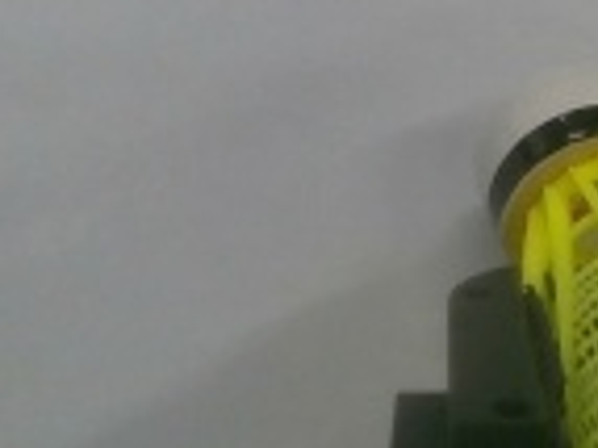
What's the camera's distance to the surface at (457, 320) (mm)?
92 mm.
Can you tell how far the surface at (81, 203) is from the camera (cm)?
13.5 cm.
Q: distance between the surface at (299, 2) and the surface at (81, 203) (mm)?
53 mm.
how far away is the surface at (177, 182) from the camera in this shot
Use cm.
13.8 cm.
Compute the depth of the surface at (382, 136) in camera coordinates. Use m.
0.145 m.
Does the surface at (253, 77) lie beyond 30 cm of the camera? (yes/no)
No.
